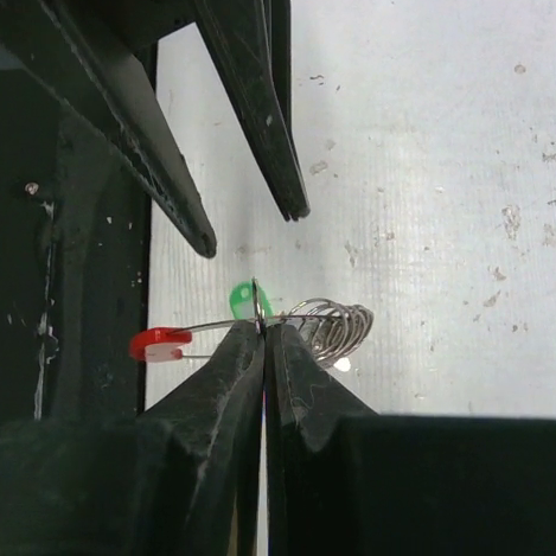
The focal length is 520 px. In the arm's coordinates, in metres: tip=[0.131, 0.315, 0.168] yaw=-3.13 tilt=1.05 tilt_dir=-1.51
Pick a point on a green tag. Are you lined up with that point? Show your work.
Green tag: at (241, 298)
Where the gripper would land, going straight down: (291, 348)
Error right in the image ≈ -0.032 m
Error up in the image ≈ 0.030 m
Image right, in the arm's axes = (cos(yaw), sin(yaw)) = (cos(-3.13), sin(-3.13)) = (-1.000, -0.012)
Image up, in the arm's axes = (-sin(yaw), cos(yaw)) = (0.012, -1.000)
Move = error right × image right + error up × image up = -0.032 × (-1.000, -0.012) + 0.030 × (0.012, -1.000) = (0.032, -0.030) m
Goal = tip + move = (0.131, 0.315) + (0.032, -0.030) = (0.163, 0.285) m
Length of the move = √(0.032² + (-0.030)²) = 0.044 m
Lined up (within 0.02 m)? 0.044 ≥ 0.02, so no
